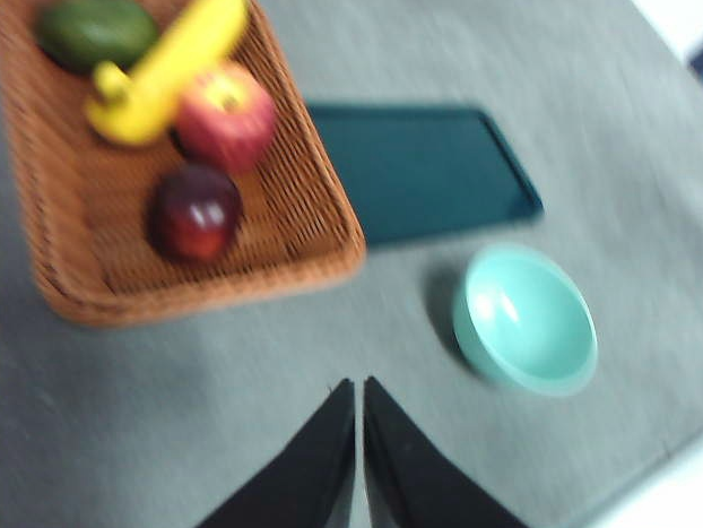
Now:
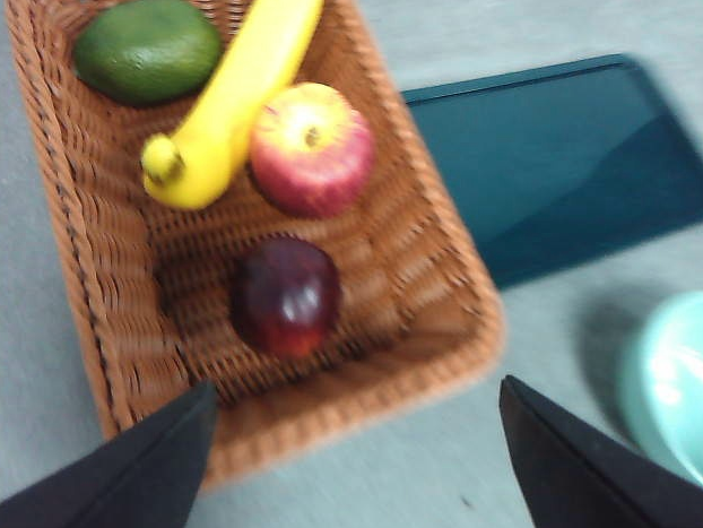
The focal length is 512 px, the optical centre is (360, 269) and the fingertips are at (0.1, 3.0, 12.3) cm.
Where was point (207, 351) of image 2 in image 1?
[122, 259]
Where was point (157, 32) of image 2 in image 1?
[110, 14]
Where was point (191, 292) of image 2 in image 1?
[113, 217]
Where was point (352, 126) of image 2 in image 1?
[261, 99]
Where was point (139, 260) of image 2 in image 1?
[72, 183]
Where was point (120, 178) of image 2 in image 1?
[63, 122]
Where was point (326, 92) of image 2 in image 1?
[243, 74]
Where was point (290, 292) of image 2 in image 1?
[202, 202]
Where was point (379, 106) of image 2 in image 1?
[284, 97]
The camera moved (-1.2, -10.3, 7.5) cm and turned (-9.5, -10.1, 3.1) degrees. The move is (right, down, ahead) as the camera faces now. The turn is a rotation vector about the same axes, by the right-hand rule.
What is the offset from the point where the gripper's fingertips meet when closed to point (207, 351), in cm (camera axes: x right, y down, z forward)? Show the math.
Match in image 1: (122, 259)
Lens distortion: small
With the camera's turn undone = (122, 259) rotated by (9.5, 10.1, -3.1) degrees = (220, 186)
Disparity in y = 186 - 351 = -165 px
Pixels from centre = 186 - 269 = -83 px
Depth = (focal length * move down - pixels from centre * move ahead) / disparity = (512 * (-10.3) - (-83) * 7.5) / (-165) = (-5273.6 - (-622.5)) / (-165) = -4651.1 / (-165) = 28.2 cm
Right of the camera = (x - centre x) * depth / focal length = (207 - 360) * 28.2 / 512 = -8.4 cm
Down from the camera = (y - centre y) * depth / focal length = (351 - 269) * 28.2 / 512 = 4.5 cm
Offset = (right, down, depth) - fingertips = (-8.4, 4.5, 28.2) - (0.1, 3.0, 12.3) = (-8.5, 1.5, 15.9) cm
Between the fingers? no
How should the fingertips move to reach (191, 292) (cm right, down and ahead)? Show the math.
Match in image 1: (113, 217)
Lens distortion: small
With the camera's turn undone = (113, 217) rotated by (9.5, 10.1, -3.1) degrees = (207, 146)
Disparity in y = 146 - 292 = -146 px
Pixels from centre = 146 - 269 = -123 px
Depth = (focal length * move down - pixels from centre * move ahead) / disparity = (512 * (-10.3) - (-123) * 7.5) / (-146) = (-5273.6 - (-922.5)) / (-146) = -4351.1 / (-146) = 29.8 cm
Right of the camera = (x - centre x) * depth / focal length = (191 - 360) * 29.8 / 512 = -9.8 cm
Down from the camera = (y - centre y) * depth / focal length = (292 - 269) * 29.8 / 512 = 1.3 cm
Offset = (right, down, depth) - fingertips = (-9.8, 1.3, 29.8) - (0.1, 3.0, 12.3) = (-9.9, -1.7, 17.5) cm
Between the fingers? no
